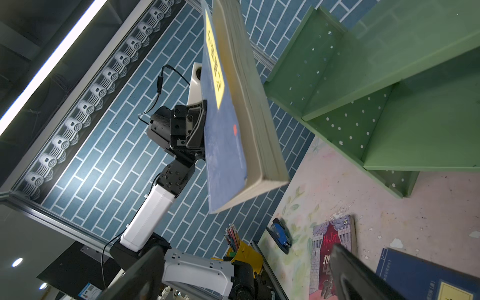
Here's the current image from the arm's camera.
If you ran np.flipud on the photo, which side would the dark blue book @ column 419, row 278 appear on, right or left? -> right
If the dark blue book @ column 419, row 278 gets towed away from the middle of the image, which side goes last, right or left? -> left
